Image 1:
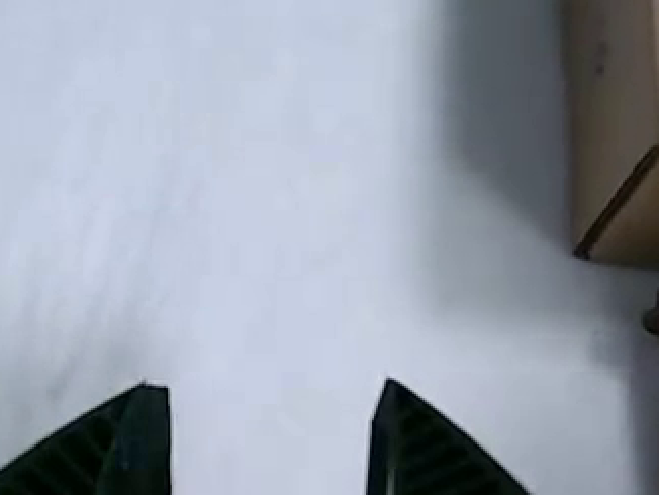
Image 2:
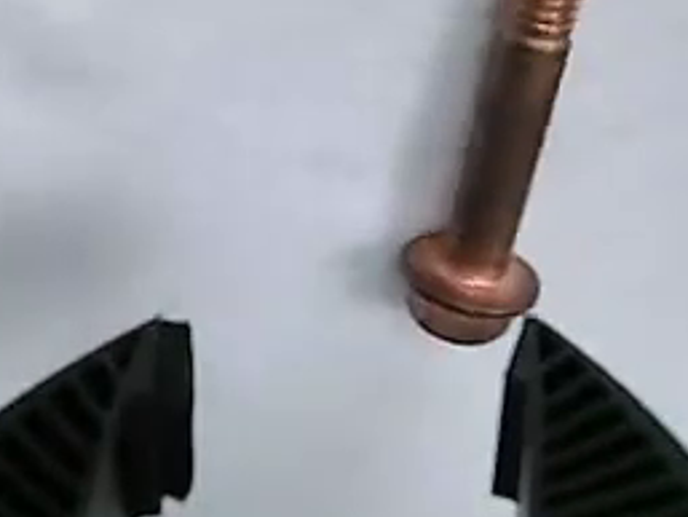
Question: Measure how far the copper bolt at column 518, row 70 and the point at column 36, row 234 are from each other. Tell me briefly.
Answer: Estimated: 0.07 m.

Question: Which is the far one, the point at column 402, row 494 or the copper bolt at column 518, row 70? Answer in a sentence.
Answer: I'd go with the point at column 402, row 494.

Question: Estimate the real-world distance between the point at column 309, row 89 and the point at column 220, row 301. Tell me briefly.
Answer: Roughly 0.04 m.

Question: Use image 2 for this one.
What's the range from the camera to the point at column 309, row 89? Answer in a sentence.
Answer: The point at column 309, row 89 sits about 0.17 m away.

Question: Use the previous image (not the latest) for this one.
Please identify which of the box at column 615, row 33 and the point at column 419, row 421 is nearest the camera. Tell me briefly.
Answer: The point at column 419, row 421, it seems.

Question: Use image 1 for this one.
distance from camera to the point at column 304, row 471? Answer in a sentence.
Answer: The depth is 0.20 m.

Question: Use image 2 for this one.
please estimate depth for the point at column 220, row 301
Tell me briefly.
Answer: Approximately 0.18 m.

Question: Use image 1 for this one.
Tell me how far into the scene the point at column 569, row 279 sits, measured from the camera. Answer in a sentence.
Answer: The point at column 569, row 279 sits about 0.23 m away.

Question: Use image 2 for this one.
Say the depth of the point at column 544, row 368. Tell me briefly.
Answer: Estimated at 0.13 m.

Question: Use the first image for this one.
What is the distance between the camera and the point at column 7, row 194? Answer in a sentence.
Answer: I'd say 0.22 m.

